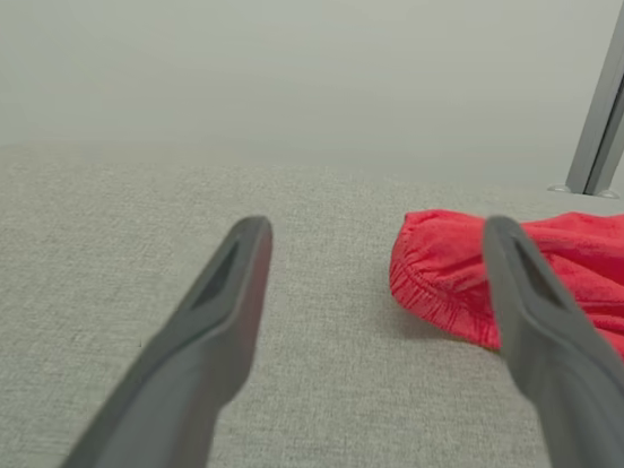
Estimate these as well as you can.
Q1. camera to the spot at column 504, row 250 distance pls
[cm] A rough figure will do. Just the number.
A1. 9

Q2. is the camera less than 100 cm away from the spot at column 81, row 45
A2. yep

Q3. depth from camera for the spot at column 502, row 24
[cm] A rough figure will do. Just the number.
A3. 65

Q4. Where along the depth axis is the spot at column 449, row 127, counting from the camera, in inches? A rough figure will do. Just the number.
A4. 29

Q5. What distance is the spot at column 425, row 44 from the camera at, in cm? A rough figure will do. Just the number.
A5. 68

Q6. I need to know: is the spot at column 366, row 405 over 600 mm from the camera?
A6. nope

